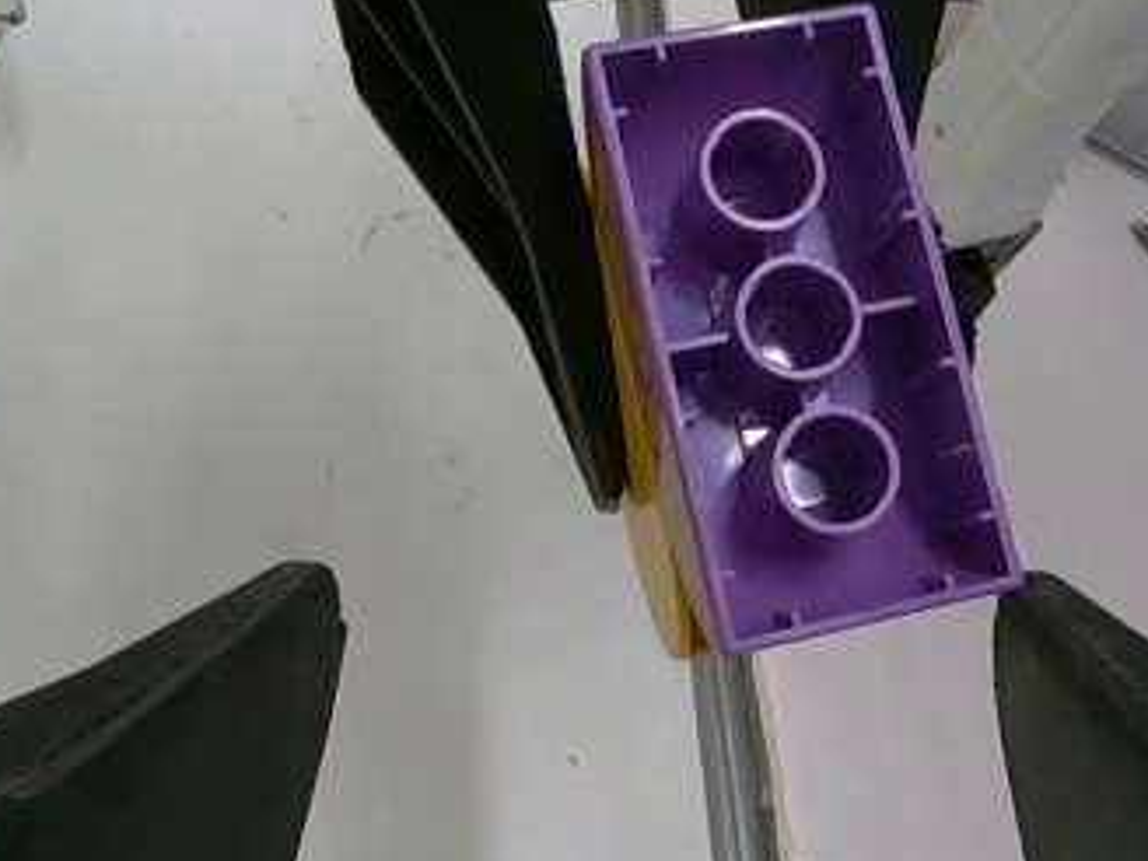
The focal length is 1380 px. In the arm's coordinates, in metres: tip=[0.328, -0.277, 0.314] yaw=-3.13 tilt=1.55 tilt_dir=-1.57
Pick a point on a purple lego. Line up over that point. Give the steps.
Purple lego: pixel (824, 449)
Spot straight below the gripper: (659, 598)
Gap right in the image ≈ 0.006 m
Gap up in the image ≈ 0.010 m
Image right, in the arm's axes = (cos(yaw), sin(yaw)) = (cos(-3.13), sin(-3.13)) = (-1.000, -0.012)
Image up, in the arm's axes = (-sin(yaw), cos(yaw)) = (0.012, -1.000)
Move = gap right × image right + gap up × image up = 0.006 × (-1.000, -0.012) + 0.010 × (0.012, -1.000) = (-0.006, -0.010) m
Goal = tip + move = (0.328, -0.277) + (-0.006, -0.010) = (0.322, -0.287) m
Distance to move = √((-0.006)² + (-0.010)²) = 0.012 m
Lined up before moving (within 0.02 m)? 0.012 < 0.02, so yes
